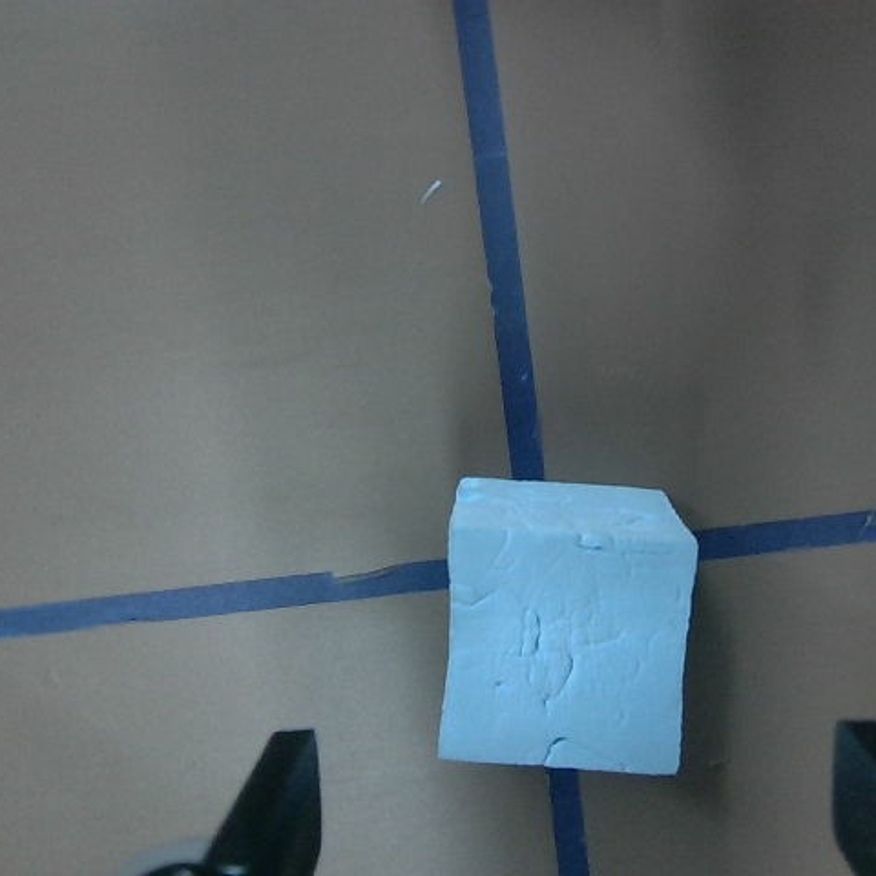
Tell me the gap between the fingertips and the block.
~1.8 in
